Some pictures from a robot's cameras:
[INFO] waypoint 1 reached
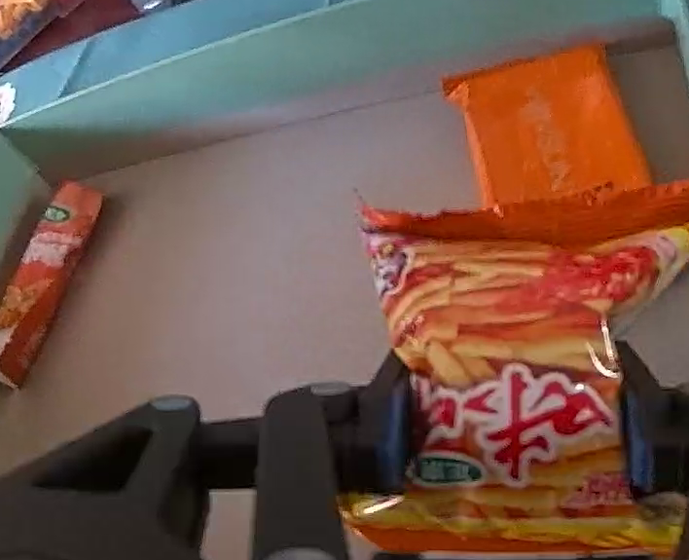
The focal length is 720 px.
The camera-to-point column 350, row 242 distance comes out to twenty-nine centimetres.
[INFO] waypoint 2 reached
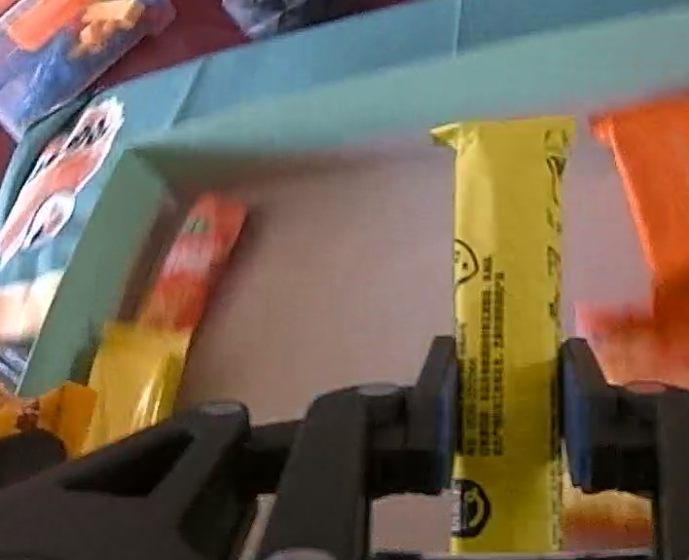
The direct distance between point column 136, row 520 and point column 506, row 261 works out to eight centimetres.
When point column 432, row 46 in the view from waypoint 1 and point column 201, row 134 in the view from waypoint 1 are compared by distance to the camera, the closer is point column 432, row 46 in the view from waypoint 1.
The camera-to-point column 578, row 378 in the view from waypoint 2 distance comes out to ten centimetres.
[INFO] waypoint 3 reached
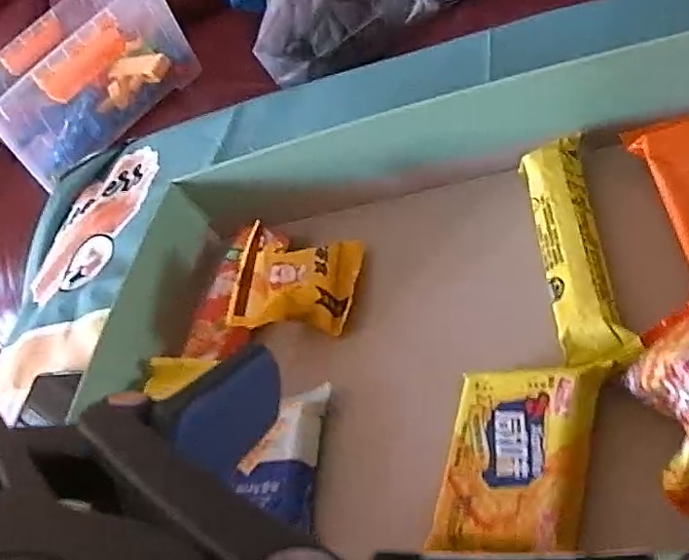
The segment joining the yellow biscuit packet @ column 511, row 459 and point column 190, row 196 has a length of twenty-nine centimetres.
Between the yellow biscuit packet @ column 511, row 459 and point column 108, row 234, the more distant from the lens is point column 108, row 234.
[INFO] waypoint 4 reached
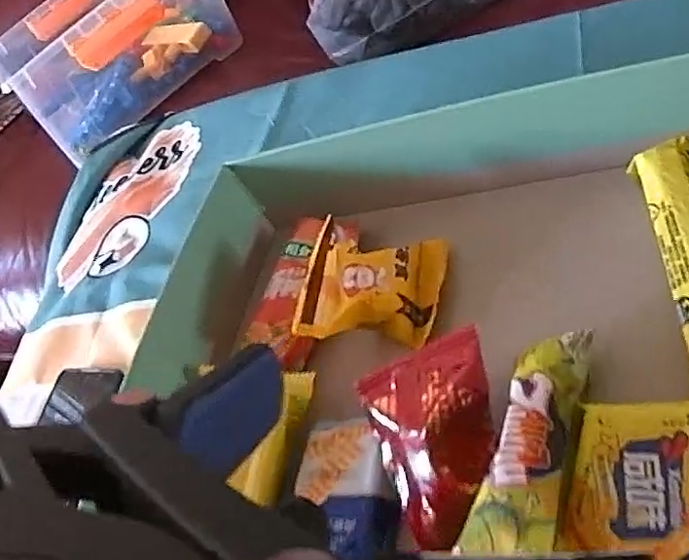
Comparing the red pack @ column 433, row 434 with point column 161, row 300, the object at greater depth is point column 161, row 300.
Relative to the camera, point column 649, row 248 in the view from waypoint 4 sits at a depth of twenty-nine centimetres.
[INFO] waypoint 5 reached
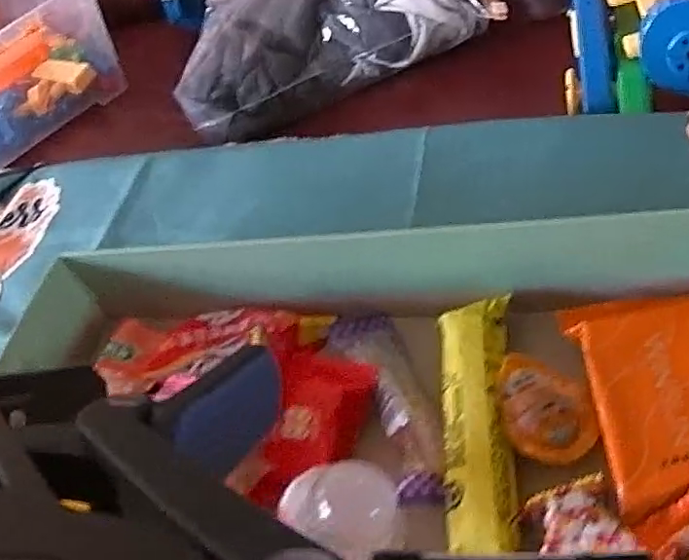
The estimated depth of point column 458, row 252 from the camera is thirty-one centimetres.
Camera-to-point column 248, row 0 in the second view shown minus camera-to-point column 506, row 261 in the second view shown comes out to forty-eight centimetres.
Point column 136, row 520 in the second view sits seven centimetres from the camera.
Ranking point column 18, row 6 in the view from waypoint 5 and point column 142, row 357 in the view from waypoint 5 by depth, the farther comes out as point column 18, row 6 in the view from waypoint 5.
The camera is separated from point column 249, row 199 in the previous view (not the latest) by forty-three centimetres.
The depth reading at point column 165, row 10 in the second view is eighty-two centimetres.
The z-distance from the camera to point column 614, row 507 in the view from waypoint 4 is twenty-two centimetres.
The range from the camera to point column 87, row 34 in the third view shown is seventy-four centimetres.
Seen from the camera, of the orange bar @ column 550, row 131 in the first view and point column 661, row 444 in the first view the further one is the orange bar @ column 550, row 131 in the first view.
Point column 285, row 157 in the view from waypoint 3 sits forty-two centimetres from the camera.
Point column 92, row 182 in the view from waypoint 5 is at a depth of fifty-six centimetres.
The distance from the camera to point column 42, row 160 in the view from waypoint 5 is seventy-five centimetres.
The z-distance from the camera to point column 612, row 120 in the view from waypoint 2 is thirty centimetres.
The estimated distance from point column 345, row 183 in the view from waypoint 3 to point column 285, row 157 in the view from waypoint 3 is four centimetres.
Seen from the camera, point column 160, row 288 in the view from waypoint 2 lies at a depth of forty centimetres.
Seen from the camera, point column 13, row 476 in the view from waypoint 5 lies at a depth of seven centimetres.
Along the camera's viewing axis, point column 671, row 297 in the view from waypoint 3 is twenty-eight centimetres out.
